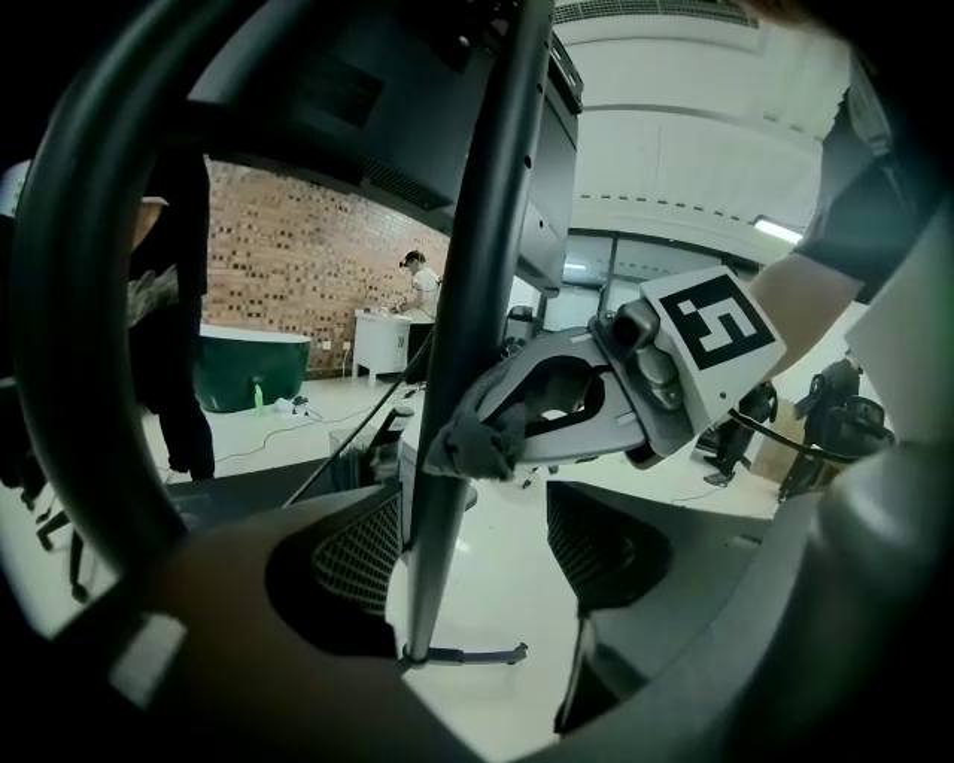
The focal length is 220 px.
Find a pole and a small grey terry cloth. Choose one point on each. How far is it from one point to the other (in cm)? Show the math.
Pole: pixel (495, 190), depth ≈ 12.9 cm
Small grey terry cloth: pixel (474, 449), depth ≈ 11.3 cm
Offset in the image plane ≈ 16.8 cm
Depth offset = 12.9 - 11.3 = 1.6 cm
Total distance = √(offset in the image plane² + depth offset²) = √(16.8² + 1.6²) = 16.9 cm
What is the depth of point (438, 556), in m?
0.196
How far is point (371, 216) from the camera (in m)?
2.224
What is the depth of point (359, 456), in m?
0.240
